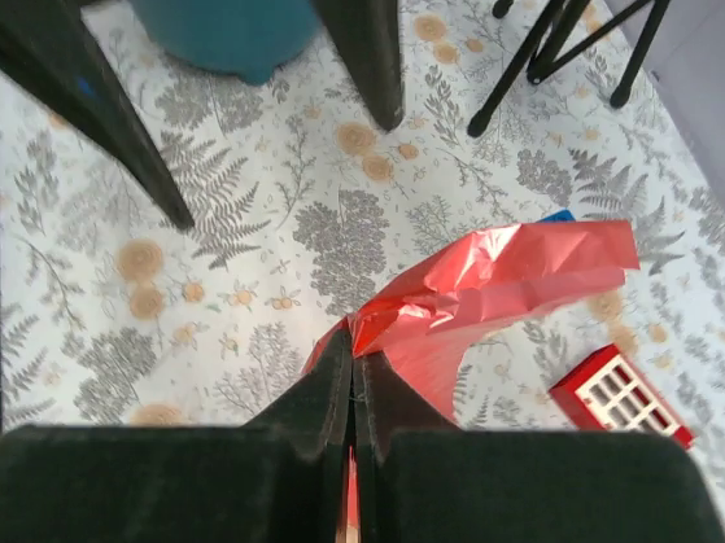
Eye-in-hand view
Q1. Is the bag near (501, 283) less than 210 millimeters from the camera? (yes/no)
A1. yes

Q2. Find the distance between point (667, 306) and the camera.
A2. about 489 millimeters

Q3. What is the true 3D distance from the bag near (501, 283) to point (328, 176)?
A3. about 396 millimeters

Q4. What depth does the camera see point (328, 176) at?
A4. about 498 millimeters

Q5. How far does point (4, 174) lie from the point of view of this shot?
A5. about 458 millimeters

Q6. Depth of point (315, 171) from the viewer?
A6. about 499 millimeters

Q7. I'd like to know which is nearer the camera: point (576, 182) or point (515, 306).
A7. point (515, 306)

